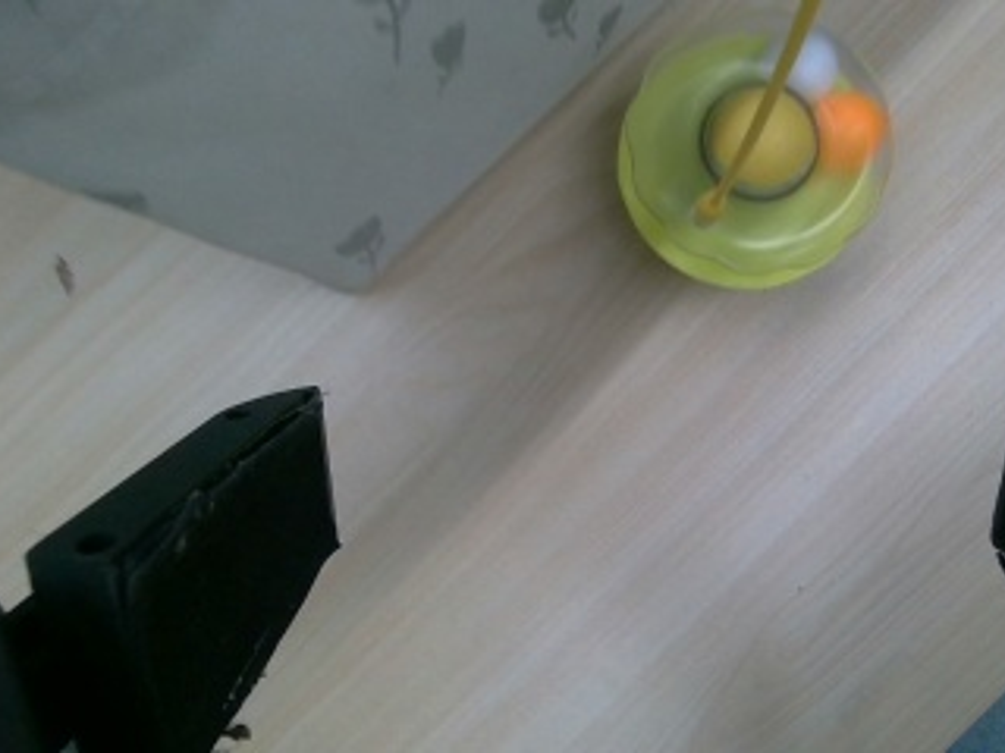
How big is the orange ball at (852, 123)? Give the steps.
Physical size ≈ 2.6 cm
Edges: (852, 92), (852, 174)
Apparent size = 174 − 92 = 82 px
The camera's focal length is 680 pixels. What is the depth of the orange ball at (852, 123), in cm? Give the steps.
Distance = focal length × physical size ÷ apparent size = 680 × 2.6 ÷ 82 = 21.6 cm
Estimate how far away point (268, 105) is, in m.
0.14
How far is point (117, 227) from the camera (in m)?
0.27
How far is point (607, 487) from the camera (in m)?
0.27
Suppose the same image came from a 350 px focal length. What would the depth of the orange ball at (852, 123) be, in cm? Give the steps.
Distance = focal length × physical size ÷ apparent size = 350 × 2.6 ÷ 82 = 11.1 cm
